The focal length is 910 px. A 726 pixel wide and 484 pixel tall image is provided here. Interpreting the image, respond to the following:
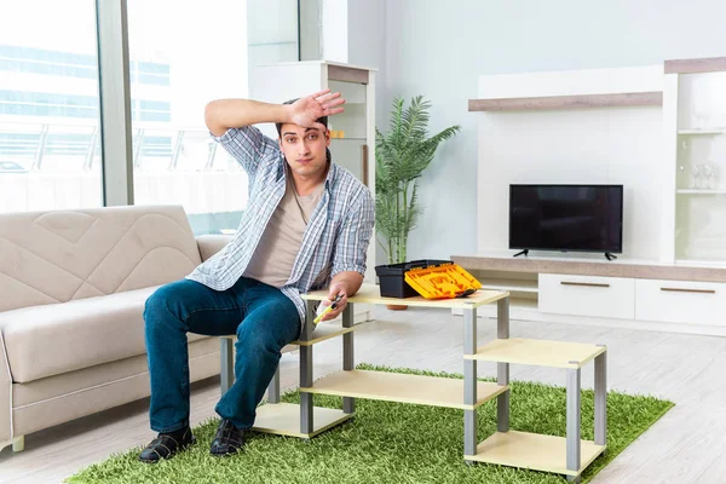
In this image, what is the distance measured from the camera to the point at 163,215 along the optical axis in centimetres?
446

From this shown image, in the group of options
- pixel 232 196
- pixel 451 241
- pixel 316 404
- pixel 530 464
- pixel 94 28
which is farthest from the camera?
pixel 451 241

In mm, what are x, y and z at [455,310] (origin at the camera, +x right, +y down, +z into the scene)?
(625, 462, 6156)

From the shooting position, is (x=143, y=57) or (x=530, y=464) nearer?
(x=530, y=464)

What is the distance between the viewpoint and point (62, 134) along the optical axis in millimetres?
4641

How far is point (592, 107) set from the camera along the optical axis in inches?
235

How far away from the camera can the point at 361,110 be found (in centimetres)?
599

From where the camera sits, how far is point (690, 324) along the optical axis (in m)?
5.48

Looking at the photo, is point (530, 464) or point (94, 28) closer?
point (530, 464)

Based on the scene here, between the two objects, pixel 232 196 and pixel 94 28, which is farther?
pixel 232 196

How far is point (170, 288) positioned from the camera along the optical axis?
3.17 m

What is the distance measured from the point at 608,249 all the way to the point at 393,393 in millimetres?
3225

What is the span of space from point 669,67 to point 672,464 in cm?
316

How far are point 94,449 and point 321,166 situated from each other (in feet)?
4.27

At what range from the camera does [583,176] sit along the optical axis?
20.3 feet

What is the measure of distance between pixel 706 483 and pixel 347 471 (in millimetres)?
1124

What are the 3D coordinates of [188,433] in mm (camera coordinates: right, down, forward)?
(-608, 666, 3166)

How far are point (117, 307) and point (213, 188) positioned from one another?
2.18m

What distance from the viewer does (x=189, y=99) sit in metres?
5.48

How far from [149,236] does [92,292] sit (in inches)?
17.9

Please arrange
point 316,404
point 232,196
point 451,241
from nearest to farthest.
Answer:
1. point 316,404
2. point 232,196
3. point 451,241

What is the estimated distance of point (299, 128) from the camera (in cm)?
318

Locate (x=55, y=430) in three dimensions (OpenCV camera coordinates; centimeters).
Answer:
(-120, 73, 354)
